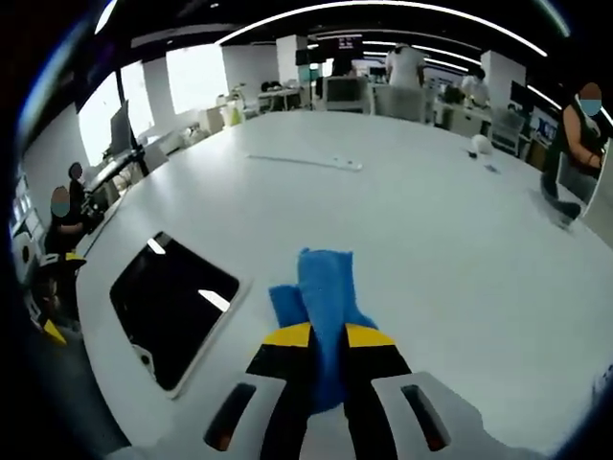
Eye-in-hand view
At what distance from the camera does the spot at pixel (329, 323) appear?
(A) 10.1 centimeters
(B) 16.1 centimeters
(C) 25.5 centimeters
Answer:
A
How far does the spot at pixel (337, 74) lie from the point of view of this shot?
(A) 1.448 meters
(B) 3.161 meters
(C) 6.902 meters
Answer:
A
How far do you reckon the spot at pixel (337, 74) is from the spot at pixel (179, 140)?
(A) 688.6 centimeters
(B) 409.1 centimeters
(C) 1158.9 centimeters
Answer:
B
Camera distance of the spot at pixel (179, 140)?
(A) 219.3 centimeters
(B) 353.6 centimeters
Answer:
B
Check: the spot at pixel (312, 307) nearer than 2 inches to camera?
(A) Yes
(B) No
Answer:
B
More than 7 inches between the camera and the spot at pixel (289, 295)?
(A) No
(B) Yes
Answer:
A
